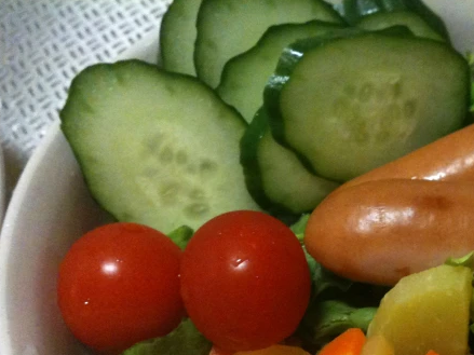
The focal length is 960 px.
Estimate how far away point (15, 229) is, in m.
0.210
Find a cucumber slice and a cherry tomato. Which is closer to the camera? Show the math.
Cucumber slice: at (364, 98), depth ~ 22.9 cm
Cherry tomato: at (245, 281), depth ~ 20.5 cm
Depths: 20.5 < 22.9
Answer: cherry tomato
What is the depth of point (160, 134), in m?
0.230
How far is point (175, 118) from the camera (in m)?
0.229
